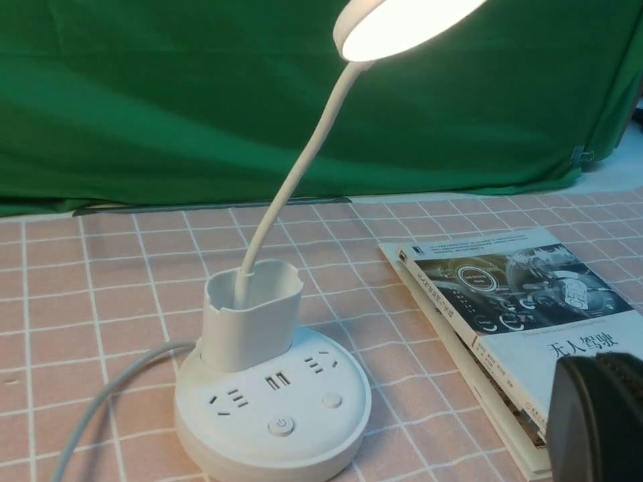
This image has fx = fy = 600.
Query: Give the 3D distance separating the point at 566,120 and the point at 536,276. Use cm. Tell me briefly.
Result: The real-world distance between the point at 566,120 and the point at 536,276 is approximately 33.4 centimetres.
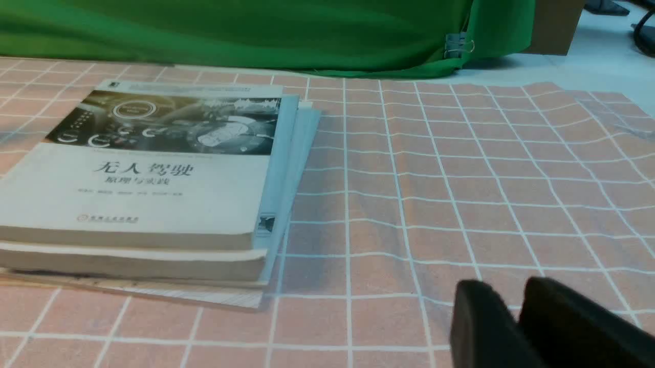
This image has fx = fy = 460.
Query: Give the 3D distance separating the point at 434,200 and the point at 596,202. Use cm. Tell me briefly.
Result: The real-world distance between the point at 434,200 and the point at 596,202 is approximately 12.6 centimetres.
